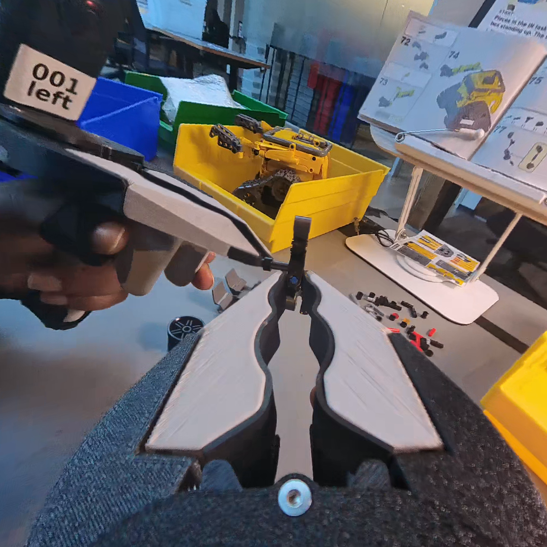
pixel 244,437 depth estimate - 0.064 m.
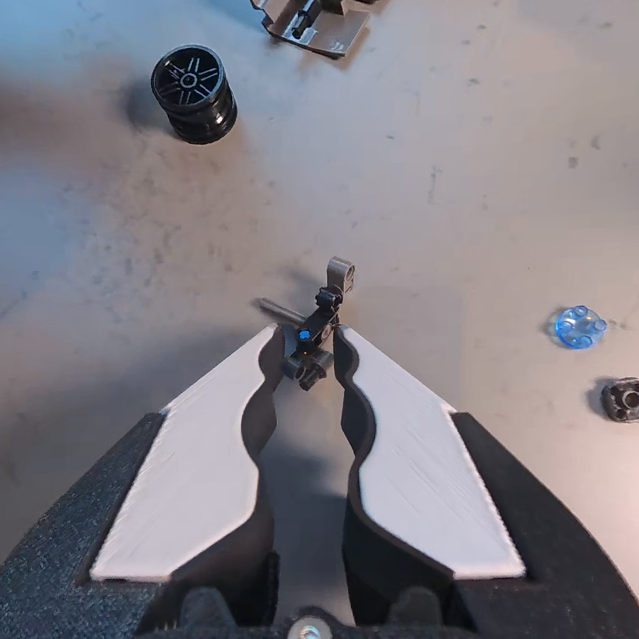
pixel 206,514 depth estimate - 0.068 m.
